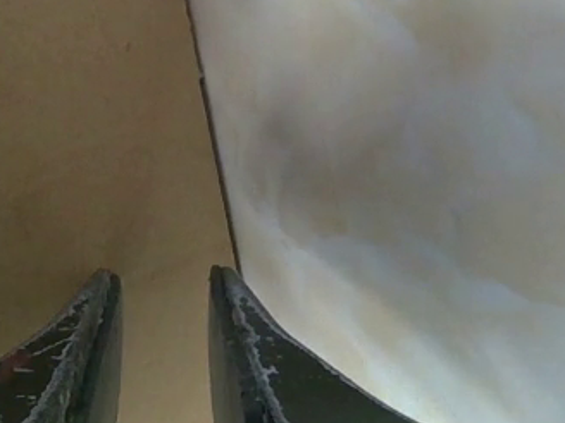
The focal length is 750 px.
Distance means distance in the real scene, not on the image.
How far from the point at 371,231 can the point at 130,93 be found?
59mm

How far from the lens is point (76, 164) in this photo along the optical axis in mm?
151

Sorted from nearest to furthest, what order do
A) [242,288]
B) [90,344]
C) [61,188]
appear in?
[90,344] < [242,288] < [61,188]

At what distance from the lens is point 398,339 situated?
138 millimetres

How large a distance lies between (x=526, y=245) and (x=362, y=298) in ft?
0.132

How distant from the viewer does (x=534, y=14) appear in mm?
92

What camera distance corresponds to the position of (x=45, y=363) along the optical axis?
0.091 m

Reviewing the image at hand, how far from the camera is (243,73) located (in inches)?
5.65

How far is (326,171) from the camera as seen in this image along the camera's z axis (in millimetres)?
135

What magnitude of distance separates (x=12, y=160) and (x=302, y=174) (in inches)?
2.25

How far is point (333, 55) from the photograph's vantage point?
122 mm

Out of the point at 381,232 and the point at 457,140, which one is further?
the point at 381,232

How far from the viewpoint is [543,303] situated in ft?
0.358

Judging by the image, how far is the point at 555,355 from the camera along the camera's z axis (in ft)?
0.364

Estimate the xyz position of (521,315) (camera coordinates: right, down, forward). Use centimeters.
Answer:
(3.4, 1.5, 11.3)

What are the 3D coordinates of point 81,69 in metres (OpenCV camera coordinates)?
(-0.041, -0.029, 0.147)

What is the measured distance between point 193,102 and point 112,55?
0.021 m

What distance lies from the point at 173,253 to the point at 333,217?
0.153 ft

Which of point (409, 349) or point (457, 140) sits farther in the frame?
point (409, 349)

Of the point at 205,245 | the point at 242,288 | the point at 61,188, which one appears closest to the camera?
the point at 242,288

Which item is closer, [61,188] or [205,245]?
[61,188]

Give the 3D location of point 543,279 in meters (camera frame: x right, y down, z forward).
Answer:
(0.035, 0.009, 0.107)

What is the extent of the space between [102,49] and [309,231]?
0.056 m
